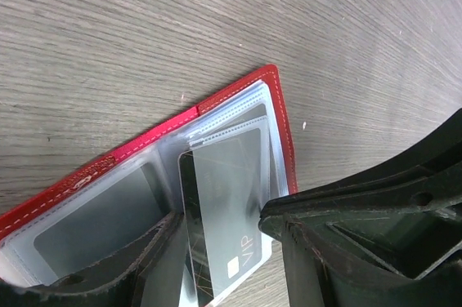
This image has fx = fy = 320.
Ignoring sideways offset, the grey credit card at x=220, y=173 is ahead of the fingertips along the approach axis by 2.3 centimeters.
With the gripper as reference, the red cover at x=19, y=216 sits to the left.
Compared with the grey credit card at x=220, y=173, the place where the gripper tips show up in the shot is lower.
